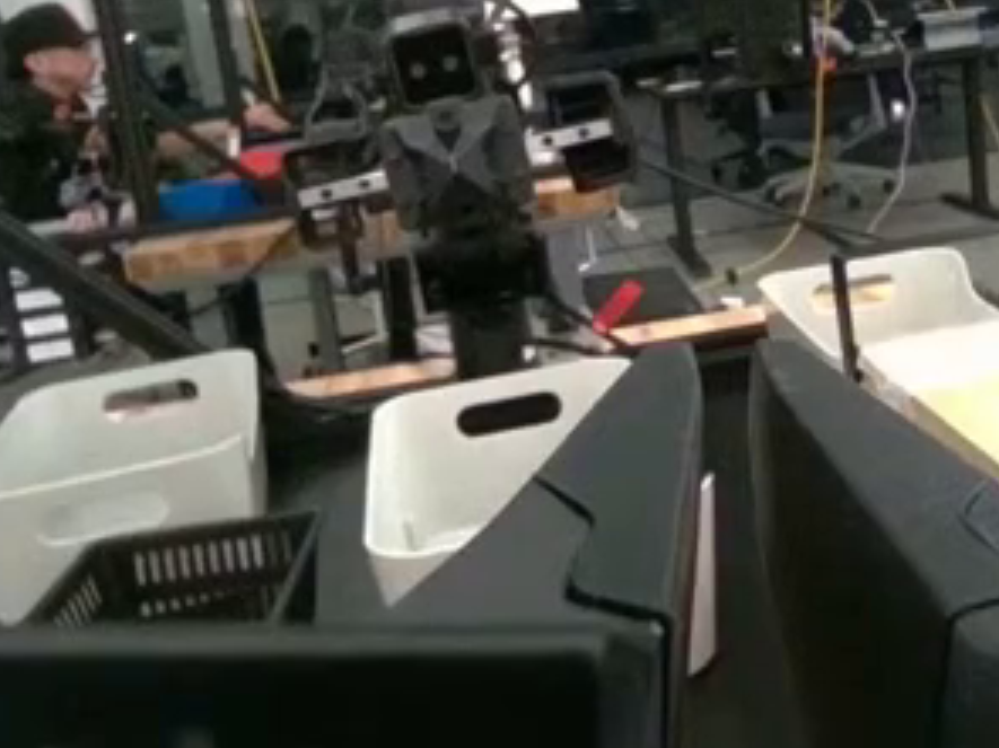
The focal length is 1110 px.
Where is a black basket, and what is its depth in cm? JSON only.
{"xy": [215, 573], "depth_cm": 51.7}
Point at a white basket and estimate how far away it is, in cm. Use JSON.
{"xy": [140, 475], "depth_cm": 53.4}
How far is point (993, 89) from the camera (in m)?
4.342
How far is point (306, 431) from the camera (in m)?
0.755
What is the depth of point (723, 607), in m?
0.485
